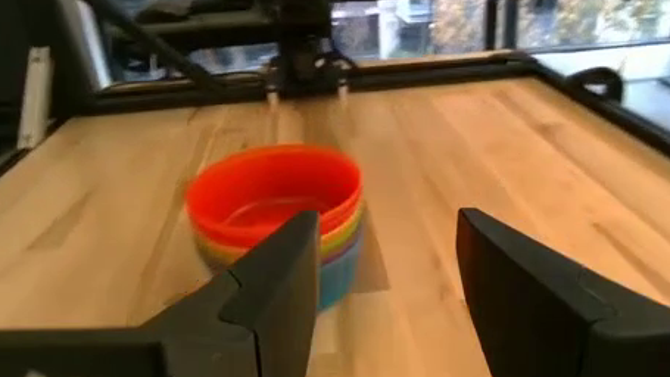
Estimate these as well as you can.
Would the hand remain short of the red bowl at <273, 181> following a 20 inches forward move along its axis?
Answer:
No
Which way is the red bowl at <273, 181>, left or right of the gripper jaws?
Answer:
Left
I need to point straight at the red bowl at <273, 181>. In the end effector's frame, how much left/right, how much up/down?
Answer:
2.7 inches to the left, 4.0 inches down
